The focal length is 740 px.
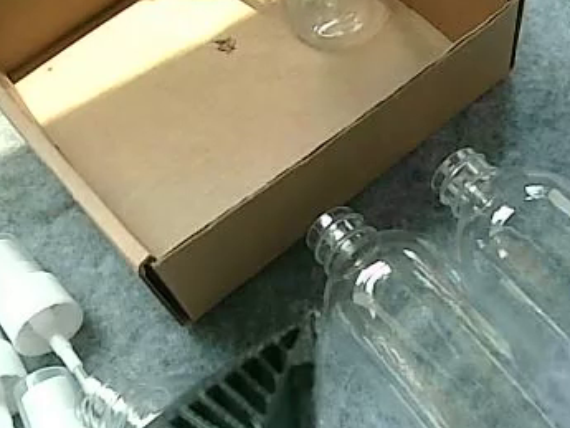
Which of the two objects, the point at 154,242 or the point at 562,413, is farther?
the point at 154,242

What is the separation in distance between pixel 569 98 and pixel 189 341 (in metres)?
0.16

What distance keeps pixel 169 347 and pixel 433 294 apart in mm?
86

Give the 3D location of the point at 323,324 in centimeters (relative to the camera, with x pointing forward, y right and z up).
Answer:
(23.5, 1.2, -3.5)

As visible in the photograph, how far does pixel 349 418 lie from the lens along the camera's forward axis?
217 mm

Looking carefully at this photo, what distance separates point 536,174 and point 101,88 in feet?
0.56

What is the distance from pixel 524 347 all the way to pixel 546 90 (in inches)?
3.89

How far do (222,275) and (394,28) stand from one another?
0.12 m

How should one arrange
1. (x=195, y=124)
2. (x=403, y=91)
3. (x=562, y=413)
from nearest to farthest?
1. (x=562, y=413)
2. (x=403, y=91)
3. (x=195, y=124)

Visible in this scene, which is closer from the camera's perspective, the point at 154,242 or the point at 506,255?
the point at 506,255

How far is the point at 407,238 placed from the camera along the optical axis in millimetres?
244

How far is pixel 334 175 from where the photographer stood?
0.779 feet

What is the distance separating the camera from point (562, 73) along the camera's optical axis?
0.873ft

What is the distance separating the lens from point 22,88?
1.027 feet

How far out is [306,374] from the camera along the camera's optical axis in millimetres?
124

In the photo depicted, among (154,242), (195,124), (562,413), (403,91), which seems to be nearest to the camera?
(562,413)

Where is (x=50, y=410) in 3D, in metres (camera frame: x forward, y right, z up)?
(0.220, -0.067, -0.057)

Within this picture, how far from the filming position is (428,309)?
9.05 inches

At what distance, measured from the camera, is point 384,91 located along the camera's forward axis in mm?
275

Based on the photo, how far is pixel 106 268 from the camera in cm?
26.2

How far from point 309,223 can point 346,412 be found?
0.07 m

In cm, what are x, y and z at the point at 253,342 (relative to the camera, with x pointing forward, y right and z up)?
(23.6, -1.0, -4.1)

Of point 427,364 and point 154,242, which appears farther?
point 154,242
